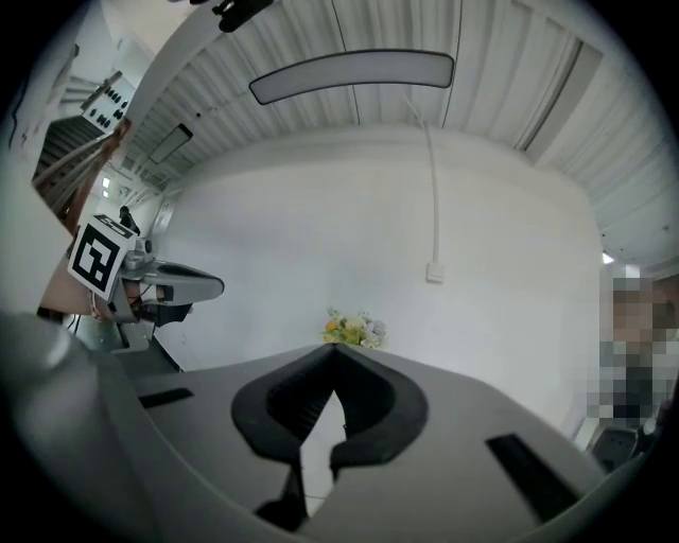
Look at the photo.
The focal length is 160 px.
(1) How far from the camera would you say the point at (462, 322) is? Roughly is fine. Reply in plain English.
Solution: The camera is 27 inches from the point at (462, 322).
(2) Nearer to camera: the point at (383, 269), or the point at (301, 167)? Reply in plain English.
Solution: Closer: the point at (383, 269)
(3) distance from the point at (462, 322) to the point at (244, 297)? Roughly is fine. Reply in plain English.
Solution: They're about 51 inches apart.
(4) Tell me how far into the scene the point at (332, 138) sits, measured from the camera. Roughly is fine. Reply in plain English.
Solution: That's 46 inches.
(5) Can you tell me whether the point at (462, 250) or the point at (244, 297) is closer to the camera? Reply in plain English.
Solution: I'd say the point at (462, 250).
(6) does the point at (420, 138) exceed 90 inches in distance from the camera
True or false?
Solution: False
